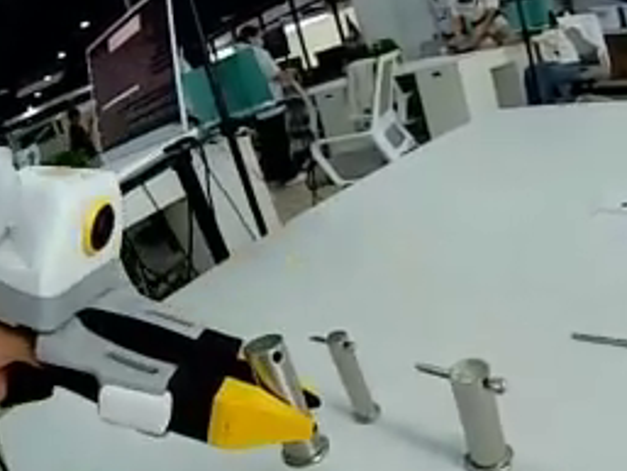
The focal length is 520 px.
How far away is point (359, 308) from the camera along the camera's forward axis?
0.47 metres

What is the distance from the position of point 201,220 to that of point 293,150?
3587 mm

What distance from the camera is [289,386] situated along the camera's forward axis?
22.9cm

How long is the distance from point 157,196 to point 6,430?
5.473 ft

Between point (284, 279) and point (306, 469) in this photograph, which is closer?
point (306, 469)

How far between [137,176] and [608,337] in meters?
0.63

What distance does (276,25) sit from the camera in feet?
19.55

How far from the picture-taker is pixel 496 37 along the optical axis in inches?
160.84

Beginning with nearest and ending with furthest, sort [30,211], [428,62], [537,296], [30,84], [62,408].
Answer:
1. [30,211]
2. [537,296]
3. [62,408]
4. [428,62]
5. [30,84]

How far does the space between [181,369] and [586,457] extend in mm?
206

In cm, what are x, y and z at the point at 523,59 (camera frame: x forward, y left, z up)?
(369.2, -160.6, 142.9)

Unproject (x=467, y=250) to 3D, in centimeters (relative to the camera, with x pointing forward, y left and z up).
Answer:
(50.2, -15.3, -1.4)

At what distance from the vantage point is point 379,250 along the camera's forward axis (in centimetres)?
57.6

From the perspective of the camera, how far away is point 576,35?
3961 millimetres

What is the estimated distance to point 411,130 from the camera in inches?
150.12

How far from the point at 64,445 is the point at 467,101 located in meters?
3.42

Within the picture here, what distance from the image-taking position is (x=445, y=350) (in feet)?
1.18

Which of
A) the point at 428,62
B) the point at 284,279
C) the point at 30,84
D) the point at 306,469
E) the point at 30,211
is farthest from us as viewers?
the point at 30,84

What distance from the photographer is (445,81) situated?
135.24 inches

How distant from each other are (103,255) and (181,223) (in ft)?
7.50

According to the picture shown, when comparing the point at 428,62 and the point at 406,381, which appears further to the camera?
the point at 428,62

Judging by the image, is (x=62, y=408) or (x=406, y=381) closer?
(x=406, y=381)

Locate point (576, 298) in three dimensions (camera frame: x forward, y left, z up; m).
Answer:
(0.358, -0.201, -0.047)
